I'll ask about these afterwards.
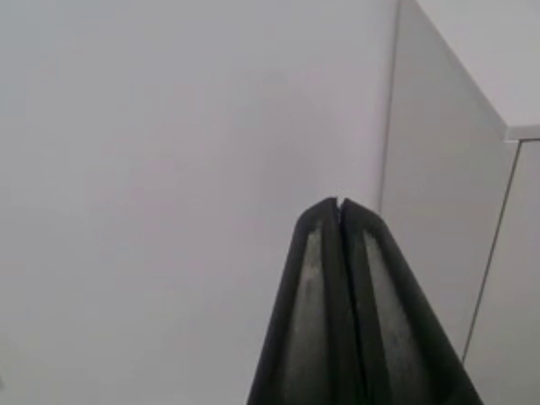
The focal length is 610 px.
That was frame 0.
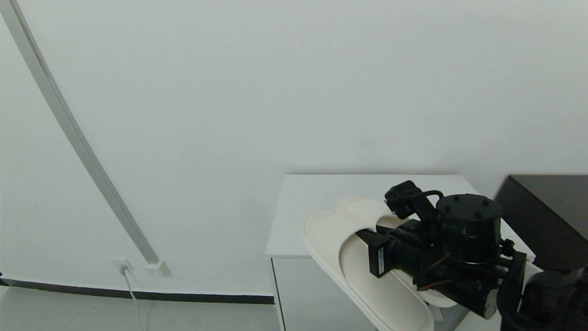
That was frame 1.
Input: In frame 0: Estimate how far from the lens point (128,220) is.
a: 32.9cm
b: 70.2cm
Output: b
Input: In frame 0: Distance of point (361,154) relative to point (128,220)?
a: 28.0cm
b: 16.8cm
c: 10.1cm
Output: a
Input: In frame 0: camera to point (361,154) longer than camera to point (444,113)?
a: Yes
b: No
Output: a
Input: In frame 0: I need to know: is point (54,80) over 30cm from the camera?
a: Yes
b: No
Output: a
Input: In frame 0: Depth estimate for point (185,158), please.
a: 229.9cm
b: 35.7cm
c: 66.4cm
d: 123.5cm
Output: c
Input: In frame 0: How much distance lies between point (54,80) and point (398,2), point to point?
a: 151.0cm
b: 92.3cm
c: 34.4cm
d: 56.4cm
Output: c
